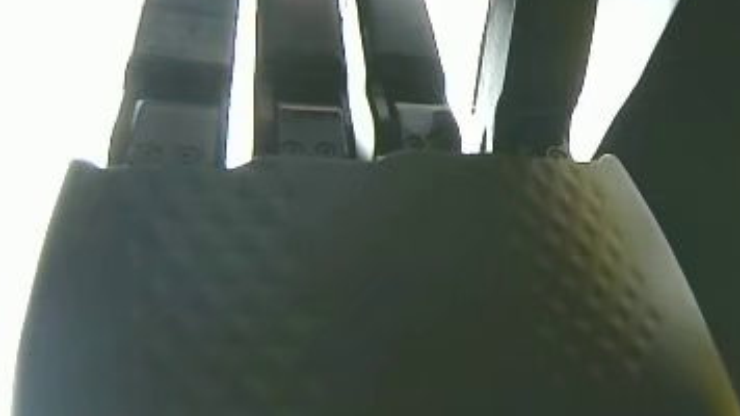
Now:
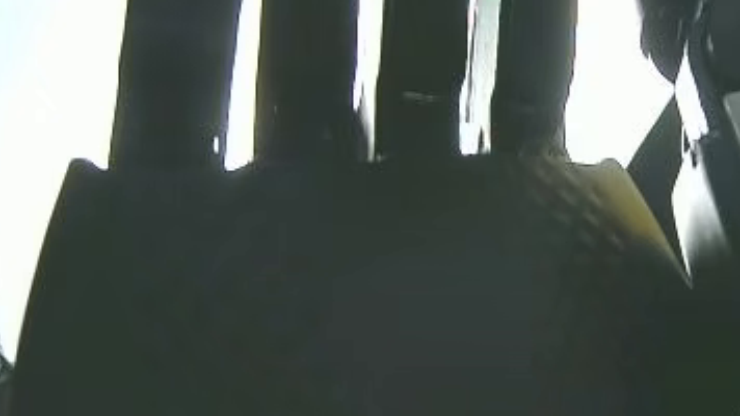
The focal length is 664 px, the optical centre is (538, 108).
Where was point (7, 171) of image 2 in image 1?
out of view
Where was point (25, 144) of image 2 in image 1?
out of view
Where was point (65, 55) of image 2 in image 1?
out of view
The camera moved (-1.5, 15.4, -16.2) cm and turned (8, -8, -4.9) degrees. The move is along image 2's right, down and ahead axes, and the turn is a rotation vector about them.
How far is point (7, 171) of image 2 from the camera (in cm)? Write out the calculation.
Same point in image 1: out of view, so can't triangulate
Estimated depth: about 44.1 cm
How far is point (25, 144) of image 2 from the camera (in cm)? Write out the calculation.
Same point in image 1: out of view, so can't triangulate
Estimated depth: about 44.6 cm
